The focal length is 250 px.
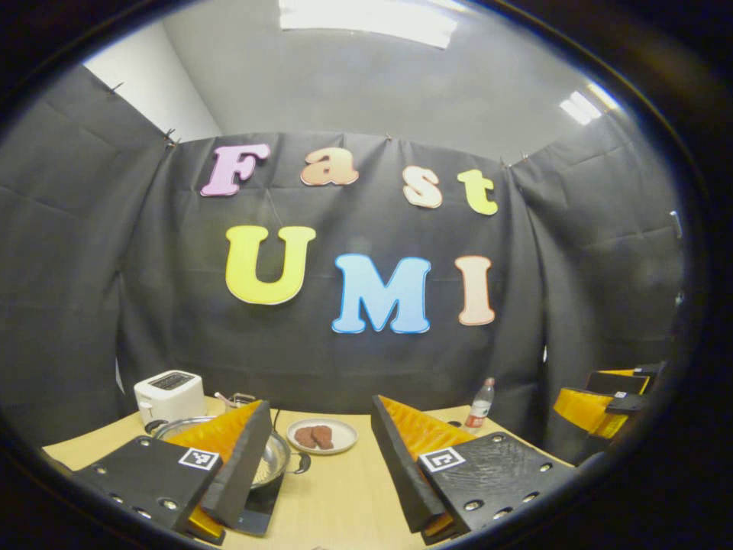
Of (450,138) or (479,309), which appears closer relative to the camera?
(450,138)

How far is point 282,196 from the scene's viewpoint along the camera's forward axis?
0.518 meters

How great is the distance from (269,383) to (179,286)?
37.2 cm

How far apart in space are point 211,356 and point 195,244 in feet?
1.095

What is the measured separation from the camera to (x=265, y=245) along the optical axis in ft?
1.807

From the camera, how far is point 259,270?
1.781 feet

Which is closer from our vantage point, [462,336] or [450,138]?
[450,138]

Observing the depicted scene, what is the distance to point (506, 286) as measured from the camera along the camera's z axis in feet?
2.121

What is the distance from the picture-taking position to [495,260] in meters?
0.651

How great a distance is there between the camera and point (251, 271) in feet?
1.722

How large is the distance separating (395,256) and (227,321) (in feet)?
1.478

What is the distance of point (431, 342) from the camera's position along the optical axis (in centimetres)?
58.8

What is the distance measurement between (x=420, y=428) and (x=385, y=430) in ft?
0.052

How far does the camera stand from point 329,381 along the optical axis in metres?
0.535

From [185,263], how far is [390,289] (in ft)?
1.743

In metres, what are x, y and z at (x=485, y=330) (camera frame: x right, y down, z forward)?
(0.341, 0.171, 0.618)

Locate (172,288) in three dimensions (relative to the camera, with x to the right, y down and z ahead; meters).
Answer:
(-0.508, 0.039, 0.494)

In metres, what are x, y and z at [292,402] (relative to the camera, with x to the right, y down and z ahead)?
(-0.172, 0.363, 0.513)

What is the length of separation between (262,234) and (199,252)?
0.597 ft

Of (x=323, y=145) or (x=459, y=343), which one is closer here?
(x=323, y=145)

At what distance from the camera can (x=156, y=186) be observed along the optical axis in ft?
1.321
